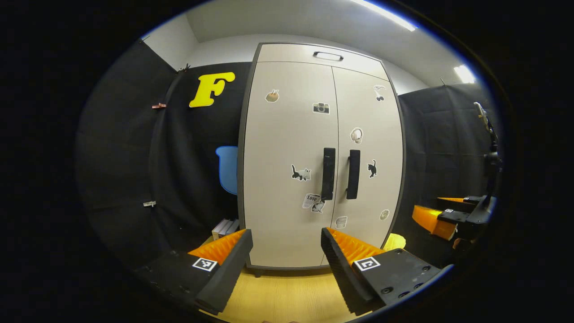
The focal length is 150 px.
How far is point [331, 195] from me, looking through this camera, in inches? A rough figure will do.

13

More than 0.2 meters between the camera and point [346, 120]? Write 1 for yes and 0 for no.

1

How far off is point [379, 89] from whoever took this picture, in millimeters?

368

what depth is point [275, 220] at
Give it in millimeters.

378

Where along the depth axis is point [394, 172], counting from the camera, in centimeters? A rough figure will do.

38

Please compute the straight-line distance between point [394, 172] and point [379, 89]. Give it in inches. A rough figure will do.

13

